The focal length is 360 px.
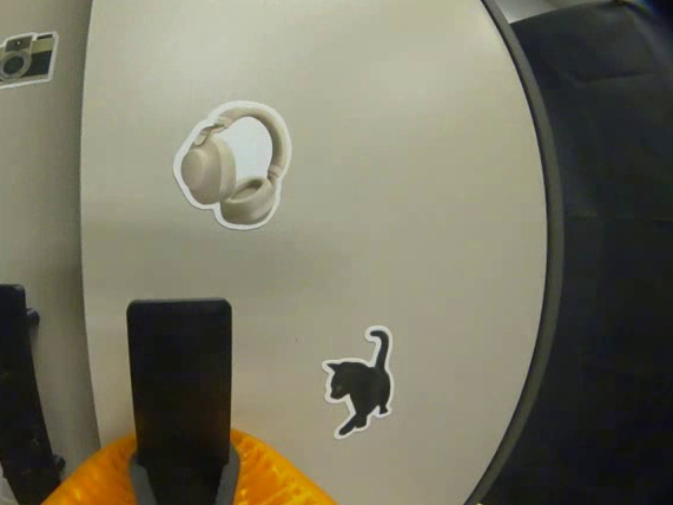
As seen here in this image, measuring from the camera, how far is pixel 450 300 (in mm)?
189

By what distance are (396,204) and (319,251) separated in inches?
1.93

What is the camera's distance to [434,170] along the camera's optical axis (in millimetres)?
181

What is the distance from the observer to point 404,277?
0.173m

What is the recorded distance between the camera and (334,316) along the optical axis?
0.515ft

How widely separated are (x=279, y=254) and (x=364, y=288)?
4.5cm

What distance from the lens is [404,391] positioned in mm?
180

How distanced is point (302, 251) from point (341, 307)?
33mm

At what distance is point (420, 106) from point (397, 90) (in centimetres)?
1.6

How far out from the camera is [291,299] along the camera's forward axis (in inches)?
5.80

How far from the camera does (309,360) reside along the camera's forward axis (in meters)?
0.153

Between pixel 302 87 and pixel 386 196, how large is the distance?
0.067 metres

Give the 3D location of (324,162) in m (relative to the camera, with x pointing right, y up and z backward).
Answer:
(-0.003, 0.044, -0.152)

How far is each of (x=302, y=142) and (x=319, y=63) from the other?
5.3cm

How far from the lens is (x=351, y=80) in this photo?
6.26 inches

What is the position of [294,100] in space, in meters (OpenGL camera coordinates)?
(-0.012, 0.076, -0.145)

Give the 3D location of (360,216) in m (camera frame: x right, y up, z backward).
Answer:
(0.012, 0.018, -0.160)

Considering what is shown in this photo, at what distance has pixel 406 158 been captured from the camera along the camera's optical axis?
17.2cm
